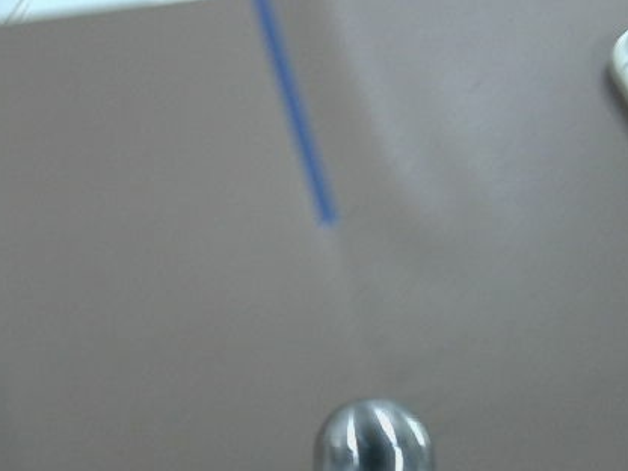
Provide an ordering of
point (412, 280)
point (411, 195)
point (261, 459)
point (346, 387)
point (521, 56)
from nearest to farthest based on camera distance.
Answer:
point (261, 459), point (346, 387), point (412, 280), point (411, 195), point (521, 56)

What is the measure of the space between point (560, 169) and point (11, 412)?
0.36 m

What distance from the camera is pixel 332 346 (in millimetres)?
378

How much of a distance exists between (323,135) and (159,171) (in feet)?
0.36

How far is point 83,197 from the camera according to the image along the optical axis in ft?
1.39

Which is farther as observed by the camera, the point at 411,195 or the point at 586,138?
the point at 586,138

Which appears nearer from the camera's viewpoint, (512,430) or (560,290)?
(512,430)

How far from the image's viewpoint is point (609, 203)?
0.45 metres

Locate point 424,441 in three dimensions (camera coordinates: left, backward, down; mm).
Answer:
(-18, -112, 33)

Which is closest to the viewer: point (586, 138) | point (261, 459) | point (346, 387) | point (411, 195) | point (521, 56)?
point (261, 459)

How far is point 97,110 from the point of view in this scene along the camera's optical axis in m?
0.46

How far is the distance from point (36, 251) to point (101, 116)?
10.6cm

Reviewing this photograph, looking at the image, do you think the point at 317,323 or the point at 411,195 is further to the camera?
the point at 411,195

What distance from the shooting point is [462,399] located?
364 millimetres

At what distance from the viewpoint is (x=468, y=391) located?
0.37 meters

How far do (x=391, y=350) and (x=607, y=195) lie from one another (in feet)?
0.60

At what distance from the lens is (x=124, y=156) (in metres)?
0.45

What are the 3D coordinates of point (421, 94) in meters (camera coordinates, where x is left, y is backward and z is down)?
(-0.075, -0.493, -0.097)

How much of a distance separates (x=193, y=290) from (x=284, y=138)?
0.411 feet

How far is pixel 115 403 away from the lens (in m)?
0.35

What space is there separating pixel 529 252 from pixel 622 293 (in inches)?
2.28

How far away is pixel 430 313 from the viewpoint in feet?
1.29

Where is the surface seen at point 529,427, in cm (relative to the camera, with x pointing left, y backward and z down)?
(-11.1, -35.6, 9.9)
